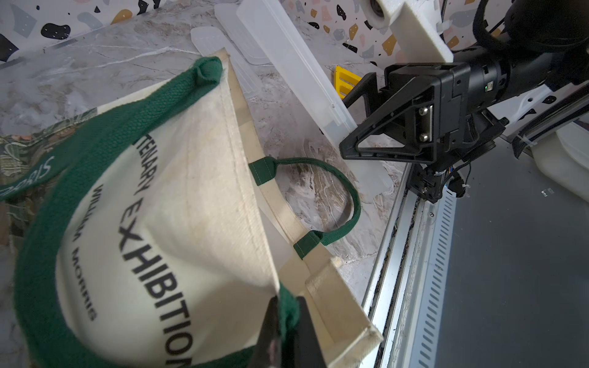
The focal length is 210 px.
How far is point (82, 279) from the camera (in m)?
0.11
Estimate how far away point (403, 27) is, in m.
0.17
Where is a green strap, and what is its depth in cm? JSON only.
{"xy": [305, 247], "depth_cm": 29.7}
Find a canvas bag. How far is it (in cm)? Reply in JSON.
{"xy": [238, 271], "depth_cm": 9.3}
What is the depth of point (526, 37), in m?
0.17
